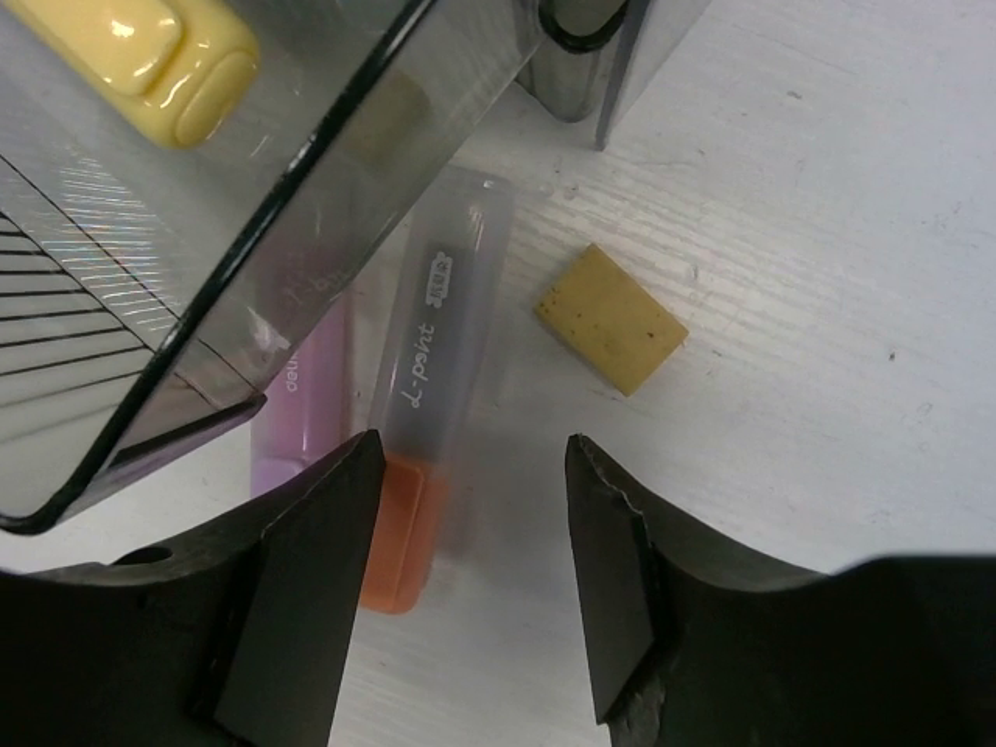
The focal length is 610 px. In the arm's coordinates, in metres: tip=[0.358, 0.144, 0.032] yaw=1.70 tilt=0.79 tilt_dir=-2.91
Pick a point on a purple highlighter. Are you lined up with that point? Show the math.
Purple highlighter: pixel (304, 413)
Where the gripper would land if lowered vertically: (481, 437)
Offset right in the image: about -0.044 m
Offset up in the image: about 0.008 m
Image right, in the arm's axes = (cos(yaw), sin(yaw)) = (cos(1.70), sin(1.70)) = (-0.129, 0.992)
Image up, in the arm's axes = (-sin(yaw), cos(yaw)) = (-0.992, -0.129)
Move = offset right * image right + offset up * image up = -0.044 * (-0.129, 0.992) + 0.008 * (-0.992, -0.129) = (-0.002, -0.045) m
Goal = tip + move = (0.358, 0.144) + (-0.002, -0.045) = (0.356, 0.099) m
Distance to move = sqrt((-0.002)^2 + (-0.045)^2) = 0.045 m
Lined up (within 0.02 m)? 0.045 >= 0.02, so no
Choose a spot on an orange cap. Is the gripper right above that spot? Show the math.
Orange cap: pixel (408, 522)
Where the gripper would land if lowered vertically: (481, 437)
Offset right in the image: about -0.017 m
Offset up in the image: about -0.019 m
Image right, in the arm's axes = (cos(yaw), sin(yaw)) = (cos(1.70), sin(1.70)) = (-0.129, 0.992)
Image up, in the arm's axes = (-sin(yaw), cos(yaw)) = (-0.992, -0.129)
Move = offset right * image right + offset up * image up = -0.017 * (-0.129, 0.992) + (-0.019) * (-0.992, -0.129) = (0.021, -0.014) m
Goal = tip + move = (0.358, 0.144) + (0.021, -0.014) = (0.379, 0.130) m
Distance to move = sqrt(0.021^2 + (-0.014)^2) = 0.025 m
Lined up (within 0.02 m)? 0.025 >= 0.02, so no
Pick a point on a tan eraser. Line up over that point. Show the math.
Tan eraser: pixel (613, 319)
Where the gripper would land if lowered vertically: (481, 437)
Offset right in the image: about 0.033 m
Offset up in the image: about 0.032 m
Image right, in the arm's axes = (cos(yaw), sin(yaw)) = (cos(1.70), sin(1.70)) = (-0.129, 0.992)
Image up, in the arm's axes = (-sin(yaw), cos(yaw)) = (-0.992, -0.129)
Move = offset right * image right + offset up * image up = 0.033 * (-0.129, 0.992) + 0.032 * (-0.992, -0.129) = (-0.036, 0.029) m
Goal = tip + move = (0.358, 0.144) + (-0.036, 0.029) = (0.322, 0.173) m
Distance to move = sqrt((-0.036)^2 + 0.029^2) = 0.046 m
Lined up already (within 0.02 m)? 0.046 >= 0.02, so no
